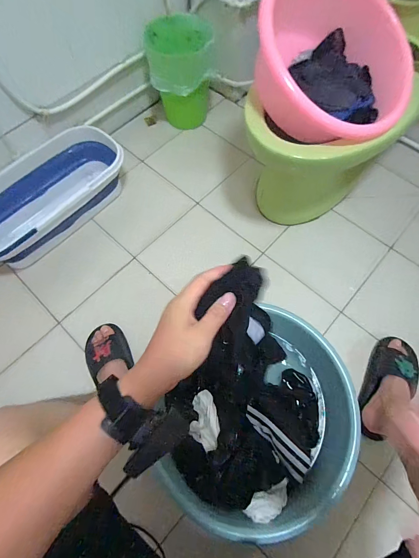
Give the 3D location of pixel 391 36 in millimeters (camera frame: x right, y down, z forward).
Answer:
(415, -553, 666)

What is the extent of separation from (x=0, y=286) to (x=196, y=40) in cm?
103.7

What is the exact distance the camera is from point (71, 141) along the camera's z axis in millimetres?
968

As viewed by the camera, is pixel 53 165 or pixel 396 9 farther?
pixel 53 165

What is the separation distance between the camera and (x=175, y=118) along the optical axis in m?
1.175

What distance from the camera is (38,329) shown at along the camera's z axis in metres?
1.030

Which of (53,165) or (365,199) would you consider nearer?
(53,165)

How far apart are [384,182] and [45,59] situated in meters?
1.200

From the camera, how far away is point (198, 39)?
0.975m

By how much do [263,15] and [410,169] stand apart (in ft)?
2.753

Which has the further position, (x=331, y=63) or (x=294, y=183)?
(x=294, y=183)

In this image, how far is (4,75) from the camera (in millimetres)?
804

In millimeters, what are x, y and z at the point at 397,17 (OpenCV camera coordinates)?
(422, -587, 654)

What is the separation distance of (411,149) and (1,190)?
141.0cm

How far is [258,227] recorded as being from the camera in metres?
1.051

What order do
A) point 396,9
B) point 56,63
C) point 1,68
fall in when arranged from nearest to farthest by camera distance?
point 396,9 < point 1,68 < point 56,63

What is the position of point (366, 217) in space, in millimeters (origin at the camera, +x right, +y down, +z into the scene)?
(573, -223, 1060)

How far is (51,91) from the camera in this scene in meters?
0.917

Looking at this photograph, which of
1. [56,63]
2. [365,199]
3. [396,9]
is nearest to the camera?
[396,9]

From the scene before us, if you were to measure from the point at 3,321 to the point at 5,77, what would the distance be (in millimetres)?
721

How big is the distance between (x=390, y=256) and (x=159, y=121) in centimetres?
99.7

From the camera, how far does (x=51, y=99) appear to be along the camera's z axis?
927 millimetres

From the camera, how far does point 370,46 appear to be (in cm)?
70.5
